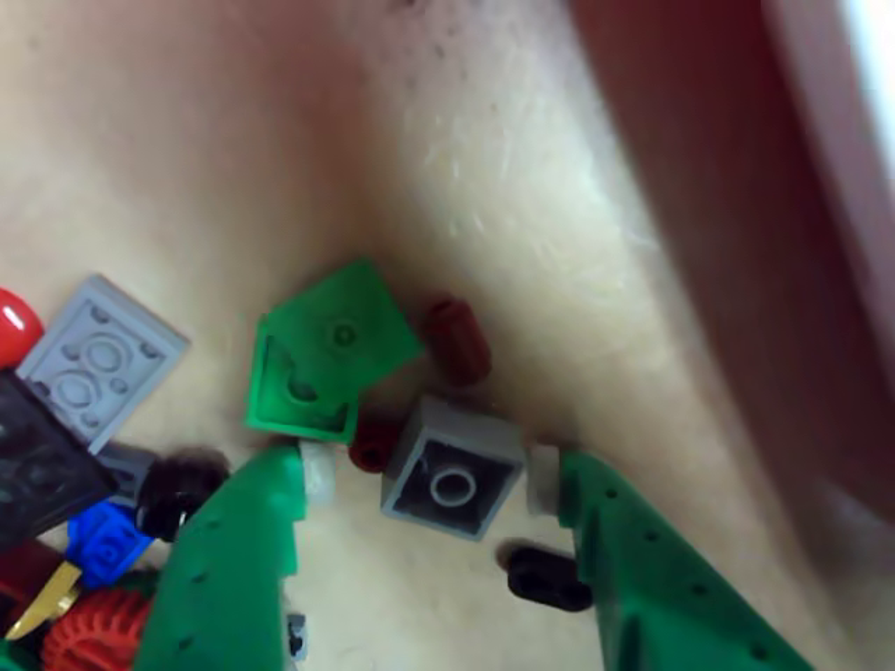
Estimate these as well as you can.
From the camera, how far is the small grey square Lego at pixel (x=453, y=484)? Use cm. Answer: 11.3 centimeters, roughly.
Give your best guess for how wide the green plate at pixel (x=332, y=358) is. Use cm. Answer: Approximately 2.6 centimeters.
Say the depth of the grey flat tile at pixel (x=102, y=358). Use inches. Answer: Its depth is about 4.4 inches.
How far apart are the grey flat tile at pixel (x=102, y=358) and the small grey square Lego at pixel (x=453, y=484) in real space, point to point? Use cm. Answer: It comes to 8.5 centimeters.
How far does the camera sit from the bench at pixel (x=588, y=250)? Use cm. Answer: Its depth is about 10.6 centimeters.
